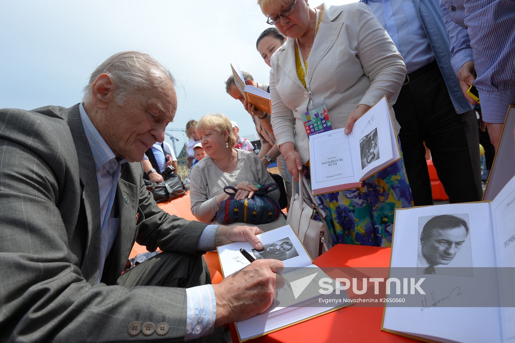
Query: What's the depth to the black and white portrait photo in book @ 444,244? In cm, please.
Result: Looks like 63.2 cm.
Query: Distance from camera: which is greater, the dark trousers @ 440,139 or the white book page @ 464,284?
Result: My answer is the dark trousers.
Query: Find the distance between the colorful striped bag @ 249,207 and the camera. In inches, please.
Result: 59.4 in, roughly.
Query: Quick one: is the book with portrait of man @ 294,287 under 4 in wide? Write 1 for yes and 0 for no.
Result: 0
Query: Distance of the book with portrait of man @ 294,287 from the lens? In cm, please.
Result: About 75.3 cm.
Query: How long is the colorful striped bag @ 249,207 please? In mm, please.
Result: around 269 mm
